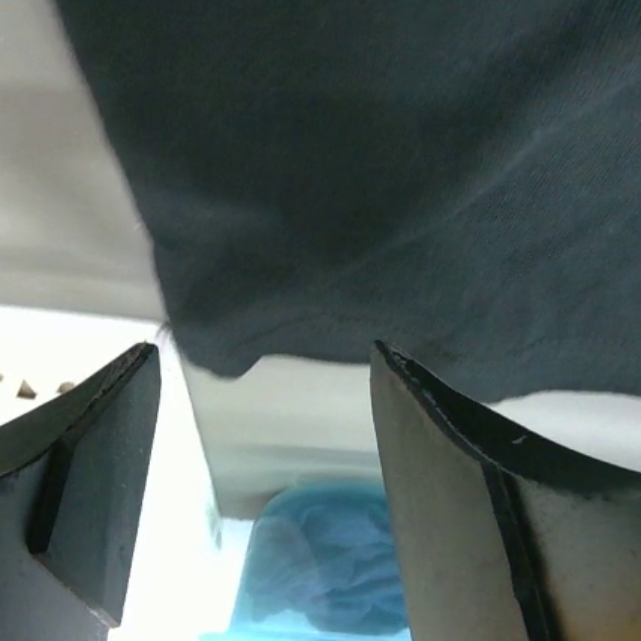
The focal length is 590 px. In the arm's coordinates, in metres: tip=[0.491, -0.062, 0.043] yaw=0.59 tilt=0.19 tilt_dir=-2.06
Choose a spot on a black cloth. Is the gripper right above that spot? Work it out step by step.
Black cloth: at (433, 138)
Spot straight below the gripper: (276, 287)
Gap right in the picture ≈ 0.030 m
Gap up in the picture ≈ 0.056 m
Picture right, in the arm's axes = (cos(yaw), sin(yaw)) = (cos(0.59), sin(0.59)) = (0.831, 0.556)
Picture up, in the arm's axes = (-sin(yaw), cos(yaw)) = (-0.556, 0.831)
Move = gap right * picture right + gap up * picture up = 0.030 * (0.831, 0.556) + 0.056 * (-0.556, 0.831) = (-0.006, 0.063) m
Goal = tip + move = (0.491, -0.062) + (-0.006, 0.063) = (0.485, 0.001) m
Length of the move = sqrt((-0.006)^2 + 0.063^2) = 0.063 m
Lined up (within 0.02 m)? 0.063 >= 0.02, so no
